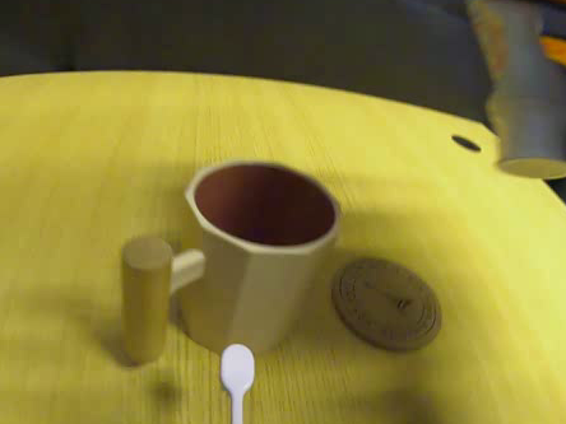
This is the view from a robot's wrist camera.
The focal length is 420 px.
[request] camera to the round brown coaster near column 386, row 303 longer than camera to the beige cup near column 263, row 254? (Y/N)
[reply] Y
